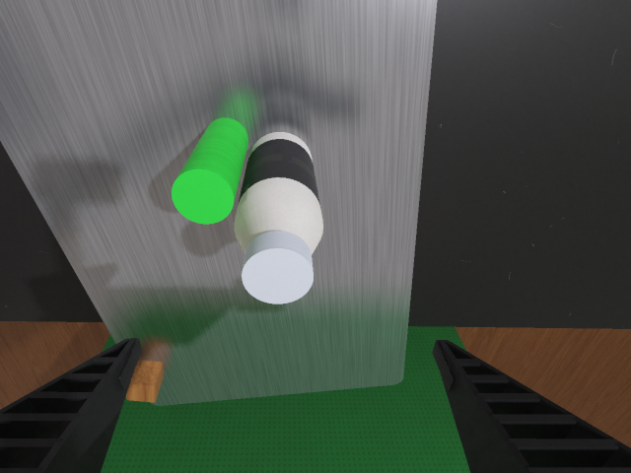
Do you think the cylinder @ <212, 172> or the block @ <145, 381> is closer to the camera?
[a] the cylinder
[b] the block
[a] the cylinder
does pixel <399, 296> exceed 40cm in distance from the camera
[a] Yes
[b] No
[b] No
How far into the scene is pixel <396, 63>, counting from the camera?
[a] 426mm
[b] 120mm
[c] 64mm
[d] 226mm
[d] 226mm
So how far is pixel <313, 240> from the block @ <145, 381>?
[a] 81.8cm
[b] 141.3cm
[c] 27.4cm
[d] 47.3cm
[c] 27.4cm
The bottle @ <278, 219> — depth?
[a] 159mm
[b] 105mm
[a] 159mm
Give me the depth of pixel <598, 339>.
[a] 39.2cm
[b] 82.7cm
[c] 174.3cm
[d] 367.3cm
[c] 174.3cm
